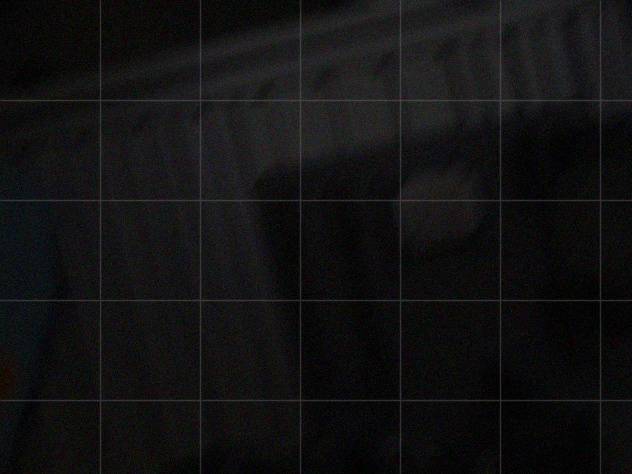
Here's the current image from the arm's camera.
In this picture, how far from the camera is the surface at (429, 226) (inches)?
13.0

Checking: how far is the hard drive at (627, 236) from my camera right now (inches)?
10.4

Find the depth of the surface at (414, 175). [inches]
13.5

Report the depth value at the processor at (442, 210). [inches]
13.0

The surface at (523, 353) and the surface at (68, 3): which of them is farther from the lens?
surface at (68, 3)

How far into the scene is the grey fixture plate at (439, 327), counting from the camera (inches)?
13.6

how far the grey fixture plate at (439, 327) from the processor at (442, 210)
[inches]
2.9

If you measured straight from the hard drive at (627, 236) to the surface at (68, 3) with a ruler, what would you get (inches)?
49.3

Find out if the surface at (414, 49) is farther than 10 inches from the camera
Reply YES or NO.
YES

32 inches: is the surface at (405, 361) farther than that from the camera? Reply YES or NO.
NO

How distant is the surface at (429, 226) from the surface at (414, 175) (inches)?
1.4

